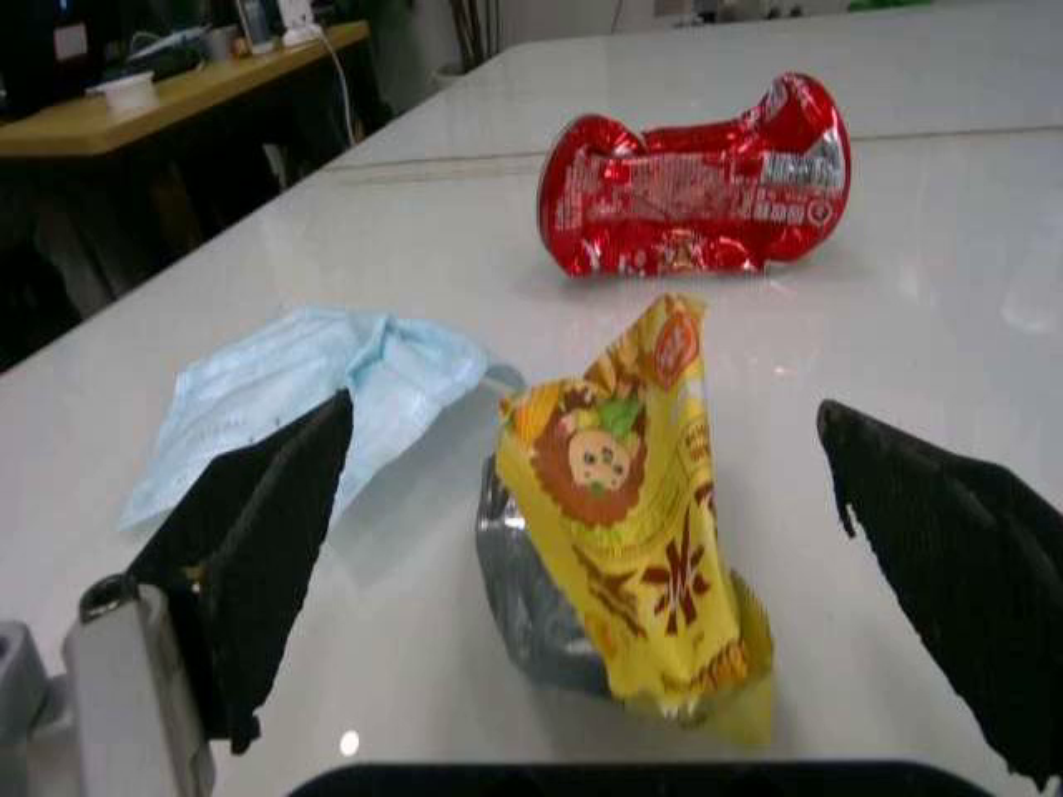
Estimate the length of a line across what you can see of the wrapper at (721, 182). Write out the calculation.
True span ≈ 12.8 cm
Endpoints: (538, 221), (850, 155)
Span in pixels = sqrt((850 - 538)^2 + (221 - 155)^2) = 319 px
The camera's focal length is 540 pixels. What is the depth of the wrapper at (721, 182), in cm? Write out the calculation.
Distance = focal length * true span / span in pixels = 540 * 12.8 / 319 = 21.7 cm
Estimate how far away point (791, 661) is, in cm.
12.7
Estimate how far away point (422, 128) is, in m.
0.49
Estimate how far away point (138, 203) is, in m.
0.98
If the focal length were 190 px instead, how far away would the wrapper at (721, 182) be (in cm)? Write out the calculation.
Distance = focal length * true span / span in pixels = 190 * 12.8 / 319 = 7.6 cm
